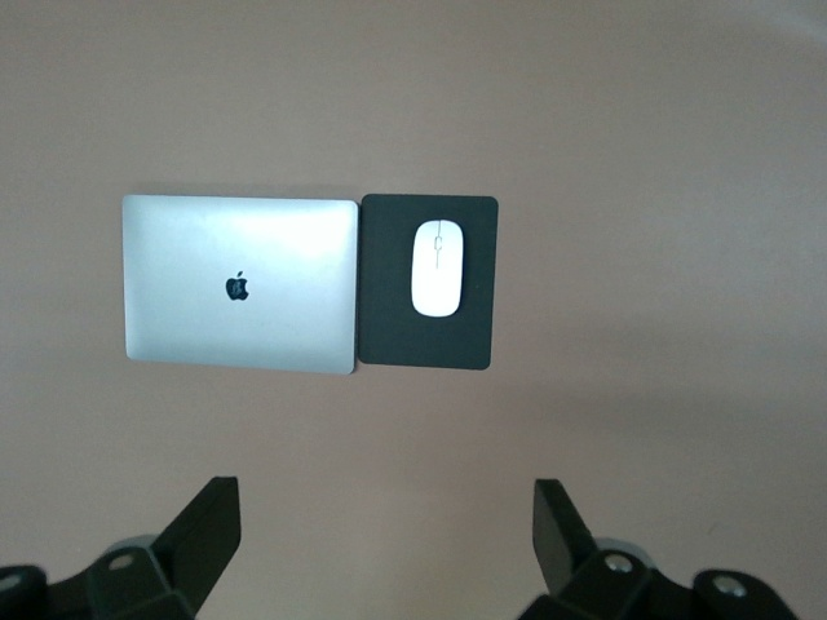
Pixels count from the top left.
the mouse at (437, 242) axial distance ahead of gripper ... 0.432 meters.
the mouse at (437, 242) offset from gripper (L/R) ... 0.033 meters to the right.
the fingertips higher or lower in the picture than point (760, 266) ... Lower.
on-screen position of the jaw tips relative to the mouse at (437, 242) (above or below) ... Below.
